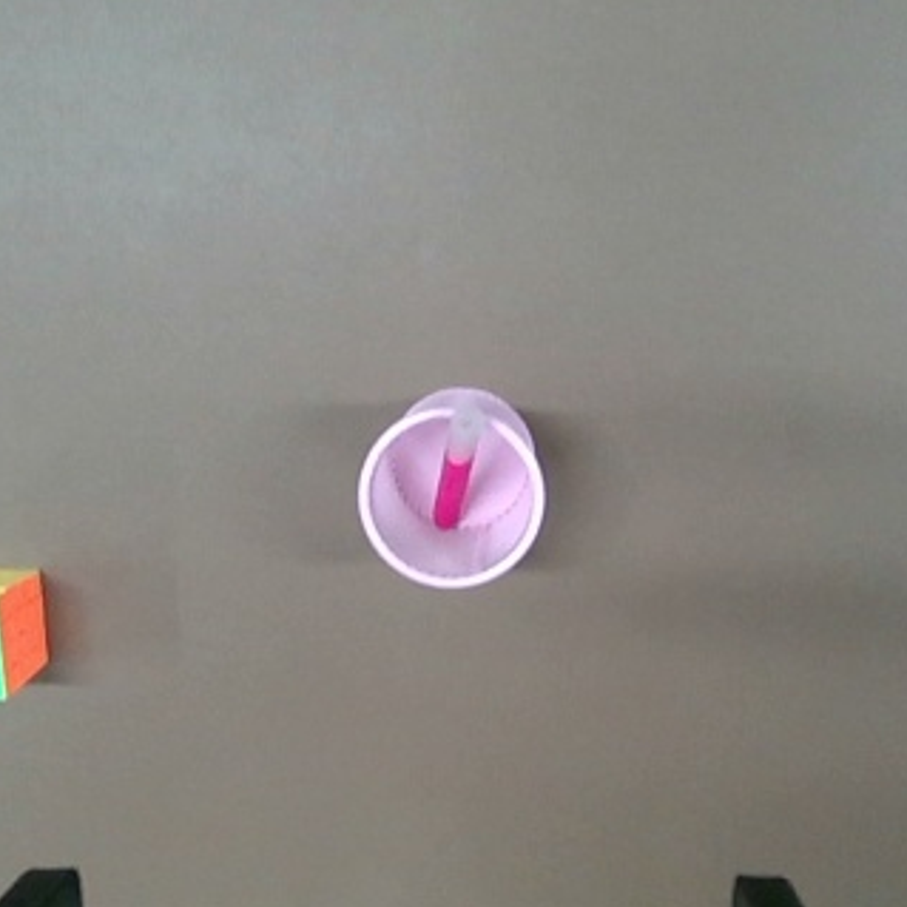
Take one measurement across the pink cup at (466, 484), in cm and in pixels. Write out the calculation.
Physical size ~ 9.6 cm
Opposite edges: (383, 559), (526, 430)
Size in pixels = sqrt((526 - 383)**2 + (559 - 430)**2) = 193 px
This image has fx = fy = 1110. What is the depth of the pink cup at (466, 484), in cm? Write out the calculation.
Depth = focal length * physical size / size in pixels = 1110 * 9.6 / 193 = 55.2 cm
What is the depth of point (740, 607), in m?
0.65
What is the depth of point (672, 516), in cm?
63.7
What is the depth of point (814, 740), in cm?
66.6
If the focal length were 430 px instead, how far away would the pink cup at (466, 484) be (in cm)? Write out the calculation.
Depth = focal length * physical size / size in pixels = 430 * 9.6 / 193 = 21.4 cm
